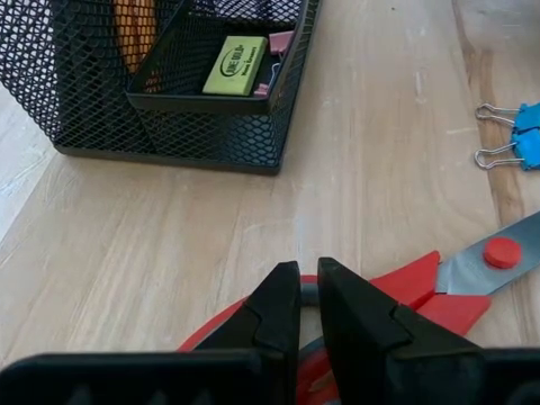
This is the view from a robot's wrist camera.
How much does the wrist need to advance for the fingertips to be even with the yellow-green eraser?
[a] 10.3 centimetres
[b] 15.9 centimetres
a
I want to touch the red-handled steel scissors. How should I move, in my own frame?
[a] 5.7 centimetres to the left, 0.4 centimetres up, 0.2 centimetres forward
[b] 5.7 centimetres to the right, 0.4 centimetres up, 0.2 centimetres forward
b
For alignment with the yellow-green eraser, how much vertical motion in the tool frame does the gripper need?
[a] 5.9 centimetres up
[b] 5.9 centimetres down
a
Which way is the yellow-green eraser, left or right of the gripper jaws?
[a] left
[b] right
a
